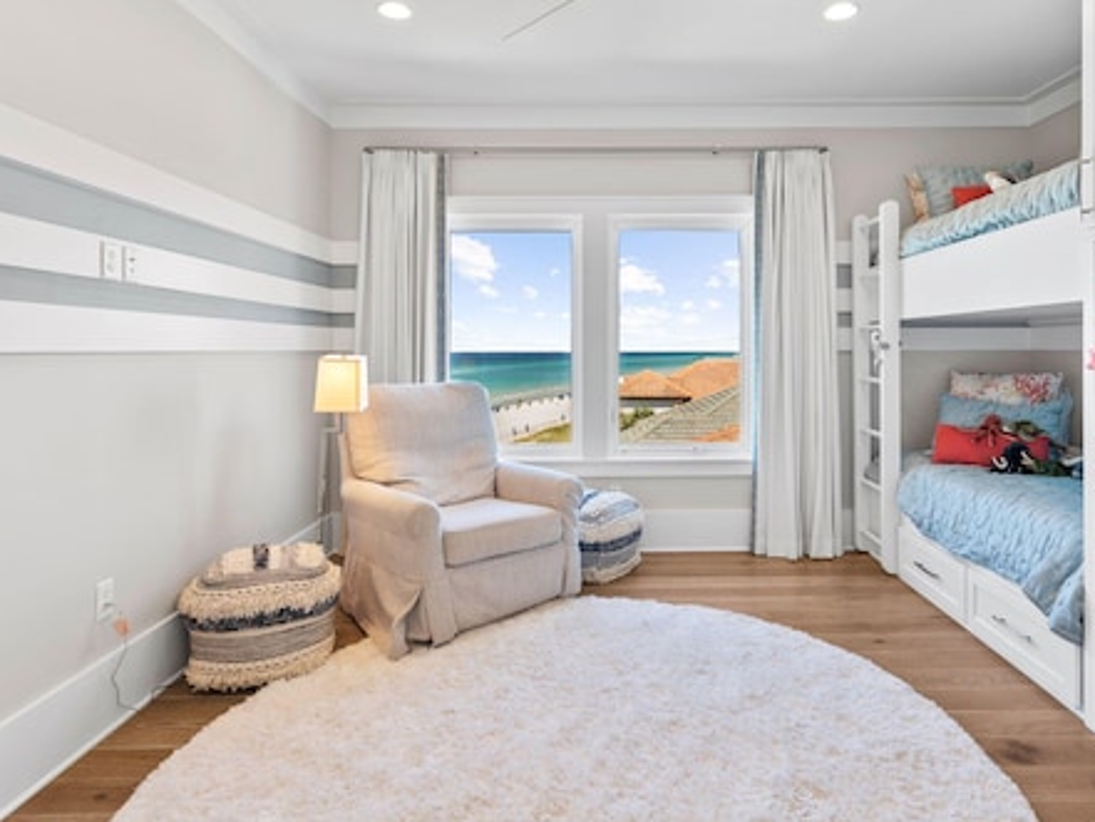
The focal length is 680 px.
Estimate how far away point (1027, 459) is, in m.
3.133
